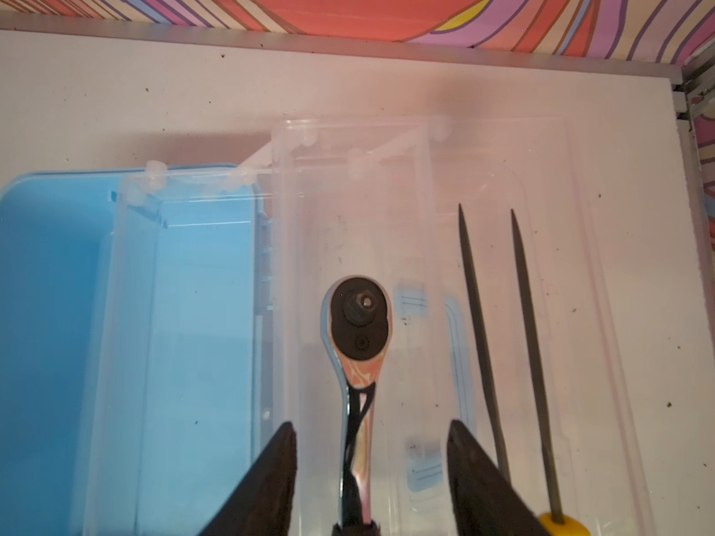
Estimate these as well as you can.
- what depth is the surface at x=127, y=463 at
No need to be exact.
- 22 centimeters.
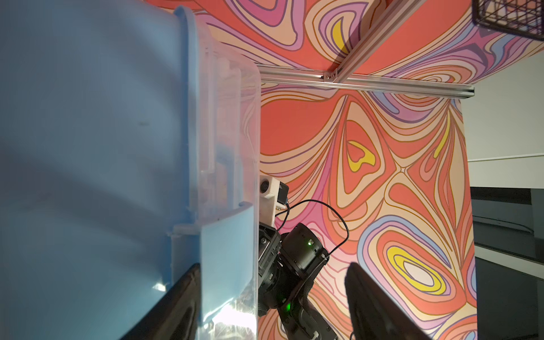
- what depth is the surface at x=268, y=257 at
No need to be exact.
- 23 centimeters.
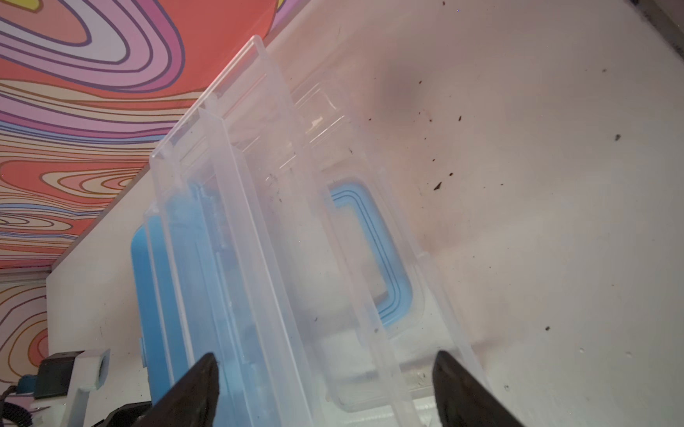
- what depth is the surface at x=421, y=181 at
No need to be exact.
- 23 centimeters.
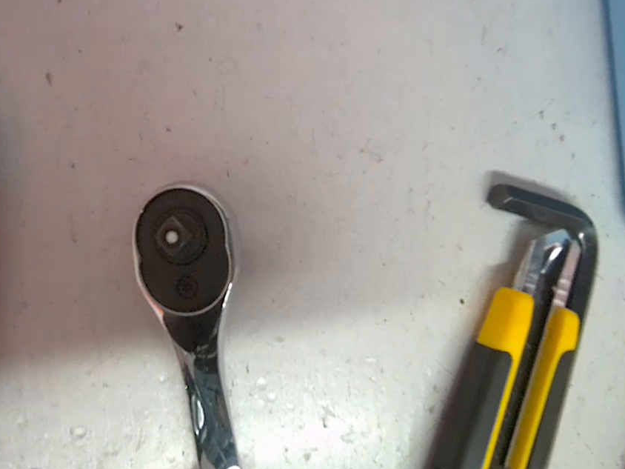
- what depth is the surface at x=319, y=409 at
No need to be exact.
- 16 centimeters.
